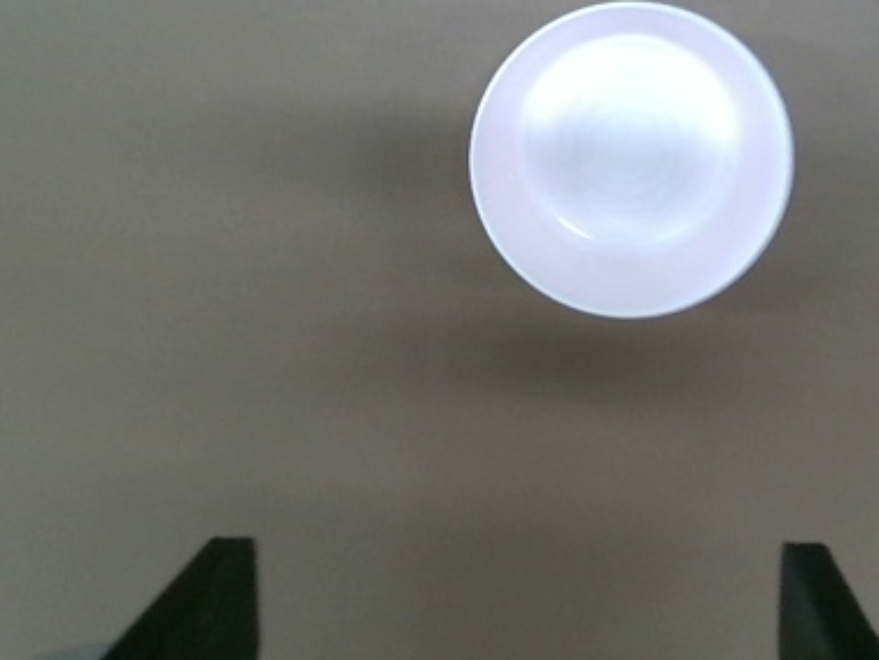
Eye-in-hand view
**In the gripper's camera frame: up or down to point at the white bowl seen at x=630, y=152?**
Up.

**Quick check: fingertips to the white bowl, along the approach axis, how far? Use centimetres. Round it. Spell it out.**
Twenty-two centimetres.

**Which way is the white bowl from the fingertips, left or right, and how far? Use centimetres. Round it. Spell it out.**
Right three centimetres.

